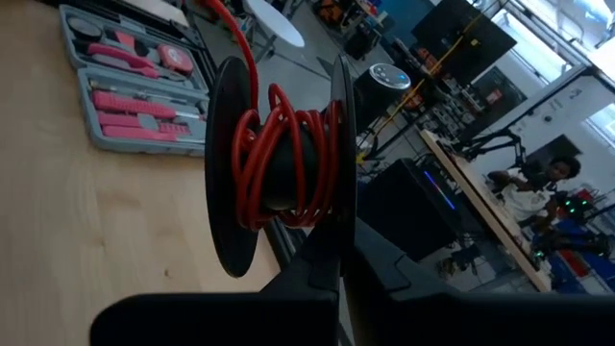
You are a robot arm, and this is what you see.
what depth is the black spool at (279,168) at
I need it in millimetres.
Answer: 108
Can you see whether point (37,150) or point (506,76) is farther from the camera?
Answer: point (506,76)
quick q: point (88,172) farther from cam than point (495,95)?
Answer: No.
